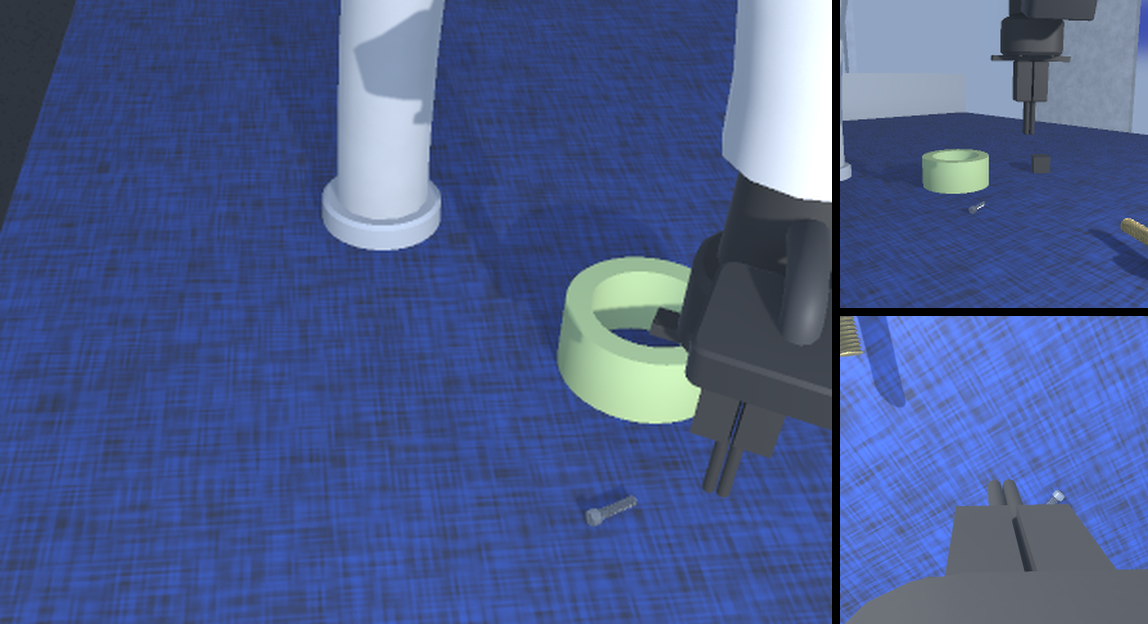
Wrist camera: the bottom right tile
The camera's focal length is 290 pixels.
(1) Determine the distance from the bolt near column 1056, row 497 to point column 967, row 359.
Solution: 13.1 cm
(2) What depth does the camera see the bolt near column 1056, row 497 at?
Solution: 24.5 cm
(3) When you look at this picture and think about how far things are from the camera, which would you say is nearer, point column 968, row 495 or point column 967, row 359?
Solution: point column 967, row 359
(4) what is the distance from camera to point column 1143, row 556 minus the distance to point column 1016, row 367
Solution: 6.6 cm
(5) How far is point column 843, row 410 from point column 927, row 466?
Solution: 7.8 cm
